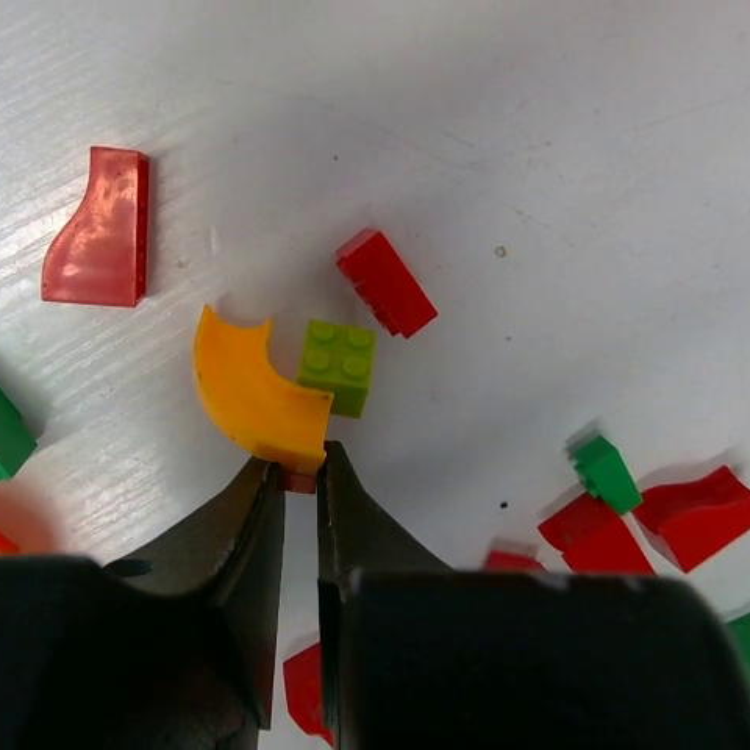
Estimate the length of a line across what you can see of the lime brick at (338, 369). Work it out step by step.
Real span ≈ 1.5 cm
Edge pixels: (301, 362), (370, 375)
Span in the image = sqrt((370 - 301)^2 + (375 - 362)^2) = 70 px
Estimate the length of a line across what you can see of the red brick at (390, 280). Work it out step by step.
Real span ≈ 1.2 cm
Edge pixels: (363, 300), (409, 267)
Span in the image = sqrt((409 - 363)^2 + (300 - 267)^2) = 57 px
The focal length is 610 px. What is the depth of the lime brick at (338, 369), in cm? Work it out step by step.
Depth = focal length * real span / span in the image = 610 * 1.5 / 70 = 13.1 cm
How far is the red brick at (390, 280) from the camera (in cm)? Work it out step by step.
Depth = focal length * real span / span in the image = 610 * 1.2 / 57 = 12.8 cm
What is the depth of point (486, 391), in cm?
16.3
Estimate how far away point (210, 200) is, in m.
0.140
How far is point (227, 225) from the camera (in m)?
0.142
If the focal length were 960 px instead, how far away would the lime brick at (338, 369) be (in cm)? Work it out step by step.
Depth = focal length * real span / span in the image = 960 * 1.5 / 70 = 20.6 cm
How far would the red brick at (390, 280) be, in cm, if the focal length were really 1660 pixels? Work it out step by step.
Depth = focal length * real span / span in the image = 1660 * 1.2 / 57 = 34.9 cm
